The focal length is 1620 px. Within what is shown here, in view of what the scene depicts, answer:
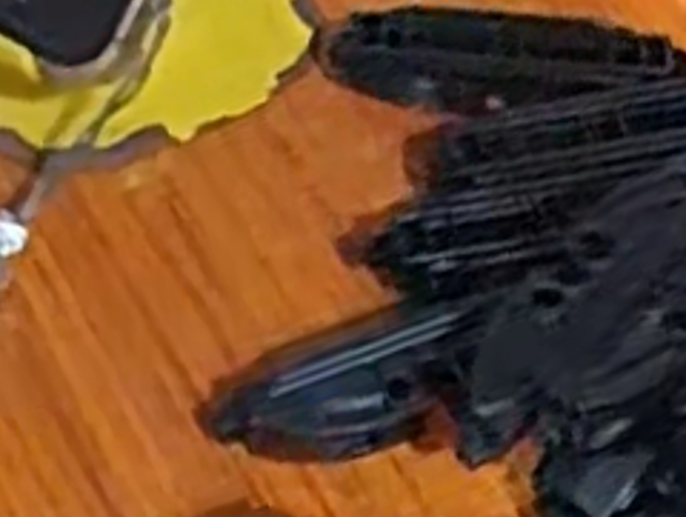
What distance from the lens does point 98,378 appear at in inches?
13.36

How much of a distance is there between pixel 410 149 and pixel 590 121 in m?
0.043

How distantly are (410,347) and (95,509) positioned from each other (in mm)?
70

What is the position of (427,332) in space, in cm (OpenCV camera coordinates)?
(1.7, 1.5, 32.8)

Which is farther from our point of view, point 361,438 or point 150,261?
point 150,261

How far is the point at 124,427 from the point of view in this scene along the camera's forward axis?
333 mm

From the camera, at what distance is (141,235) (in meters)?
0.364

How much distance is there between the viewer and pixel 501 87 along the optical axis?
0.380 m

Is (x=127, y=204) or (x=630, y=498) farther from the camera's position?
(x=127, y=204)

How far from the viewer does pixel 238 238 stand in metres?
0.364

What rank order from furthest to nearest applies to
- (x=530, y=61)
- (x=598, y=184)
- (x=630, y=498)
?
(x=530, y=61), (x=598, y=184), (x=630, y=498)

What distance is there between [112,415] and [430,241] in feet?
0.249

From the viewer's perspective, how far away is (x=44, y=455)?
330 mm

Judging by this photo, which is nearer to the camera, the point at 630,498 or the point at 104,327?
the point at 630,498

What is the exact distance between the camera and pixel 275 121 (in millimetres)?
388

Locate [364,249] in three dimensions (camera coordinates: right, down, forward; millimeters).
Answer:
(5, -2, 357)

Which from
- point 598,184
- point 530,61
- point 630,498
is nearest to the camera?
point 630,498

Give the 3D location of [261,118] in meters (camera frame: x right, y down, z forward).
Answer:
(-0.019, -0.033, 0.387)

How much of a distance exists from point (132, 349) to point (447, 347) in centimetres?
6.7

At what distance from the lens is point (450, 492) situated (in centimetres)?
32.4

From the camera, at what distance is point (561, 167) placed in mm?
354

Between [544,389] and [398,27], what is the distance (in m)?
0.117

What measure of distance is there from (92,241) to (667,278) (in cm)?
12.6
